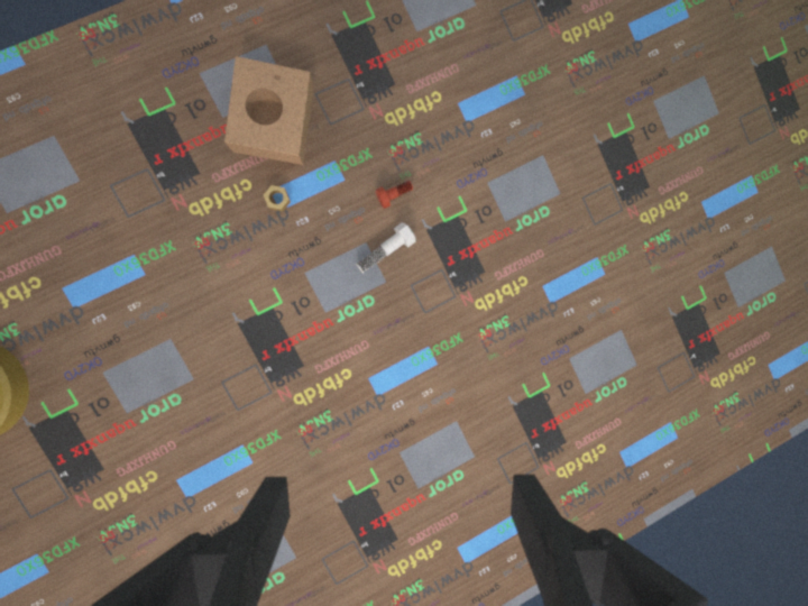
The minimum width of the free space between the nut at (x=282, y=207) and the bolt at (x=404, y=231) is 8 centimetres.
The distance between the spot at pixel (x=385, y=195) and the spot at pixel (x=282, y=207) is 9 centimetres.
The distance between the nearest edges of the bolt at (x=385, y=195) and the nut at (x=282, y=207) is 8 centimetres.
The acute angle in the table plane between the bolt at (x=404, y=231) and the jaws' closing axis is 36°.
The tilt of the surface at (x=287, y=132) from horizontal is 0°.
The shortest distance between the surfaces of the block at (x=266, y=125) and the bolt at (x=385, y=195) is 7 centimetres.
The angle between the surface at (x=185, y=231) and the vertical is 90°.
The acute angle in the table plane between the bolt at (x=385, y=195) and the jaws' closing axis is 26°.
